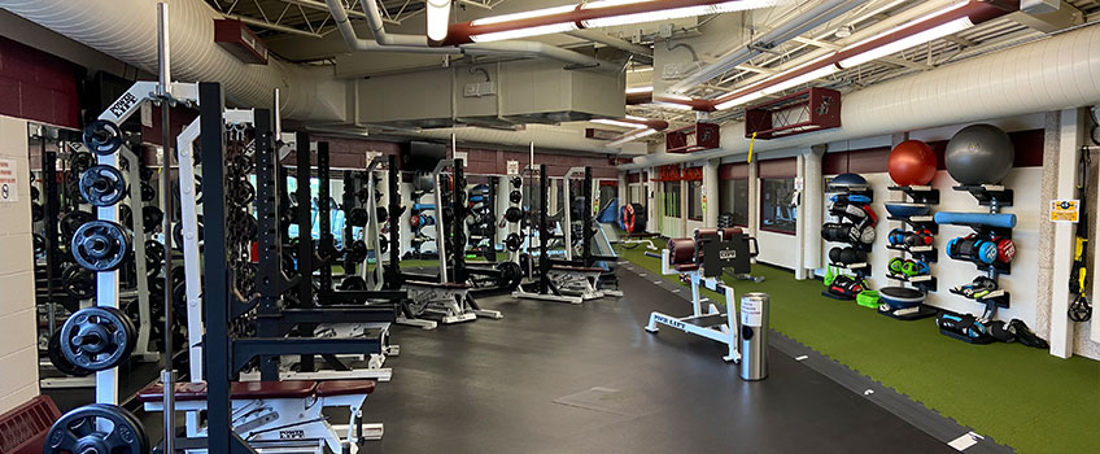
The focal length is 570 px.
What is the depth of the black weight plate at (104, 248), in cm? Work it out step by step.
Endpoints: (70, 245), (131, 245)
Real size ≈ 26.3 cm
Size in pixels = 131 - 70 = 61 px
Depth = focal length * real size / size in pixels = 570 * 26.3 / 61 = 245.8 cm
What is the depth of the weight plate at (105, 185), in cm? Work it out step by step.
Endpoints: (78, 184), (125, 184)
Real size ≈ 20.7 cm
Size in pixels = 125 - 78 = 47 px
Depth = focal length * real size / size in pixels = 570 * 20.7 / 47 = 251.0 cm
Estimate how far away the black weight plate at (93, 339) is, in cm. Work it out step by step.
Endpoints: (59, 338), (136, 338)
Real size ≈ 33.1 cm
Size in pixels = 136 - 59 = 77 px
Depth = focal length * real size / size in pixels = 570 * 33.1 / 77 = 245.0 cm
